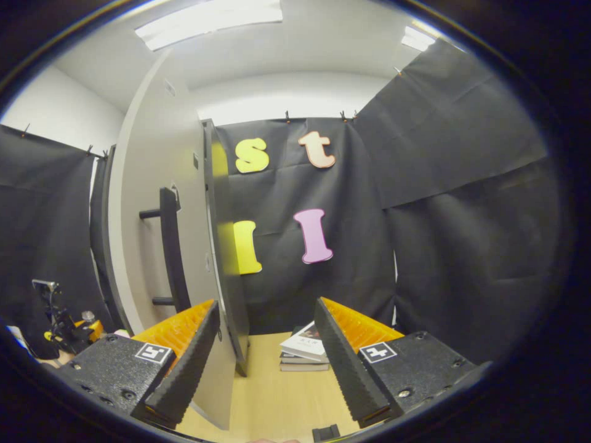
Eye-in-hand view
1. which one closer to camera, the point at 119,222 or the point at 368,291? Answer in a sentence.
Between the point at 119,222 and the point at 368,291, the lens is nearest to the point at 119,222.
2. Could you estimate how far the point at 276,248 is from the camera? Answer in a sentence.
Along the camera's viewing axis, the point at 276,248 is 99.8 centimetres out.
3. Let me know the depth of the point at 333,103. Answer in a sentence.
The image puts the point at 333,103 at a depth of 126.2 centimetres.
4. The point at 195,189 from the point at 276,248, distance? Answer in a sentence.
The point at 276,248 lies at a distance from the point at 195,189 of about 66.6 centimetres.
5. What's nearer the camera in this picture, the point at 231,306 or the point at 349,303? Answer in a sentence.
Looking at the point at 231,306 and the point at 349,303, the camera sits closer to the point at 231,306.
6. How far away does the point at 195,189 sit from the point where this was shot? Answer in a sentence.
Looking through the camera, the point at 195,189 is about 38.7 centimetres away.
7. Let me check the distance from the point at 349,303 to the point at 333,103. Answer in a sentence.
The straight-line distance between the point at 349,303 and the point at 333,103 is 155.7 centimetres.
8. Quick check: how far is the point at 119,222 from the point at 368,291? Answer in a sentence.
Measured in 3D, the distance from the point at 119,222 to the point at 368,291 is 113.4 centimetres.
